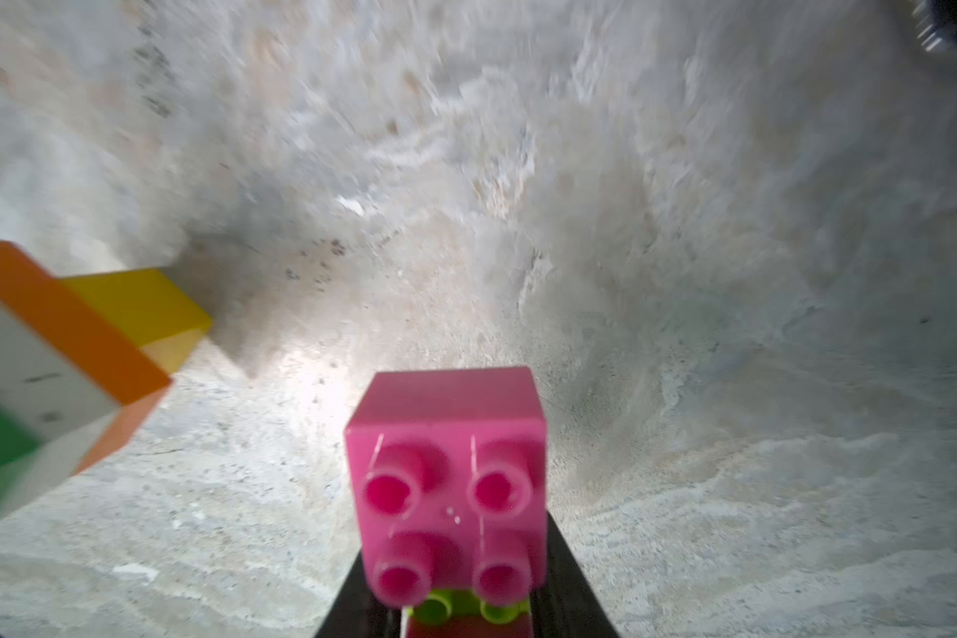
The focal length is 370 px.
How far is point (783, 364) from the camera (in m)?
0.17
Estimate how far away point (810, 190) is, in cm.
15.1
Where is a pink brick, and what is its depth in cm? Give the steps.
Pixel: (436, 542)
Edges: (354, 492), (545, 484)
Apparent size = √((545 - 354)² + (492 - 484)²) = 191 px
Actual size ≈ 2.9 cm
Distance from the camera = focal length · actual size / apparent size = 370 · 2.9 / 191 = 5.6 cm
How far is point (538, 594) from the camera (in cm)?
6.1
